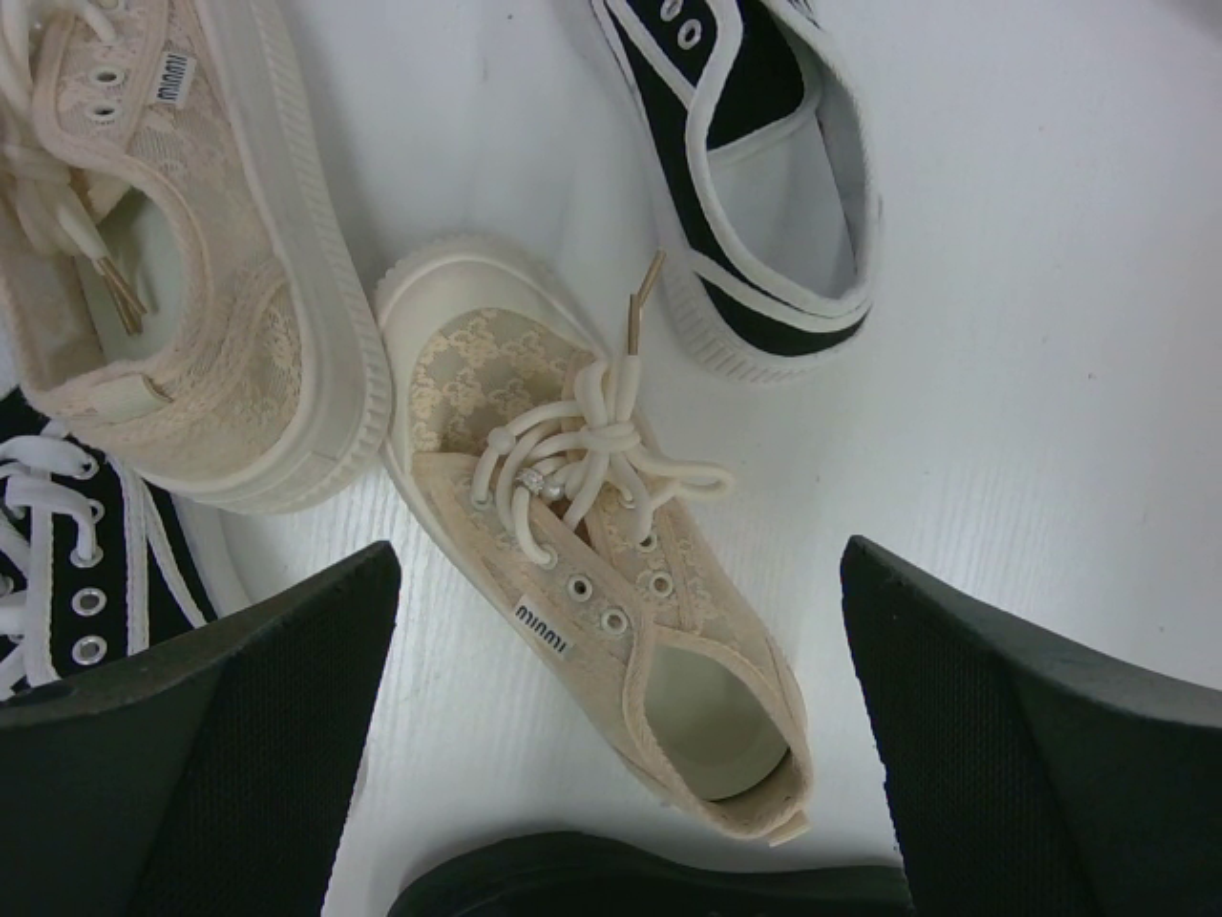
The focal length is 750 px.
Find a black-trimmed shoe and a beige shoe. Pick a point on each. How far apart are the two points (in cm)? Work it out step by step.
Black-trimmed shoe: at (766, 201), depth: about 29.7 cm
Beige shoe: at (520, 453), depth: about 25.5 cm
Offset in the image plane: about 13.6 cm
Depth offset = 29.7 - 25.5 = 4.2 cm
Total distance = sqrt(offset in the image plane^2 + depth offset^2) = sqrt(13.6^2 + 4.2^2) = 14.2 cm
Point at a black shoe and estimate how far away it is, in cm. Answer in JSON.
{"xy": [562, 874], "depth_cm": 30.1}
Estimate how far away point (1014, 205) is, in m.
0.33
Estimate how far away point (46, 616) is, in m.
0.23
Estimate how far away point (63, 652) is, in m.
0.23
